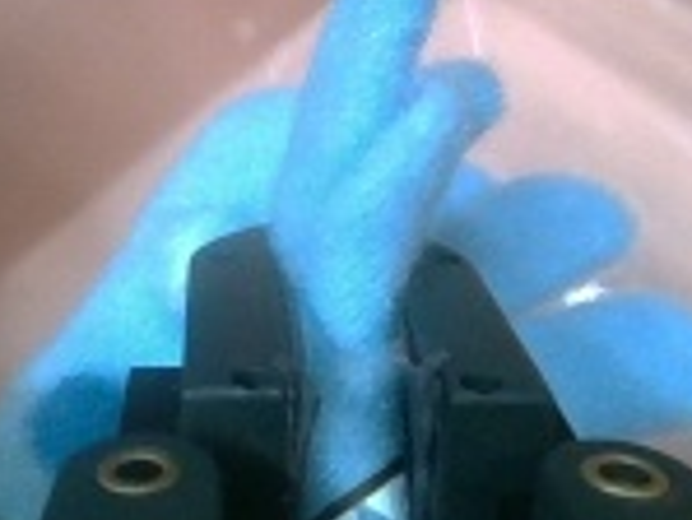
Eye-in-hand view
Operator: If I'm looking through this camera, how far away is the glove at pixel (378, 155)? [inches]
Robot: 4 in.
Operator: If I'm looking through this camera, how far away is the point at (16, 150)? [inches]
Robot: 8 in.
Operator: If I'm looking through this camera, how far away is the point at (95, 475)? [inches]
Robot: 3 in.
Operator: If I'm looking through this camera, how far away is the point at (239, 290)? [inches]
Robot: 4 in.
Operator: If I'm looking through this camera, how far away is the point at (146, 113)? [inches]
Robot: 9 in.
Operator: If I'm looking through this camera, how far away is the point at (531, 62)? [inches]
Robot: 9 in.
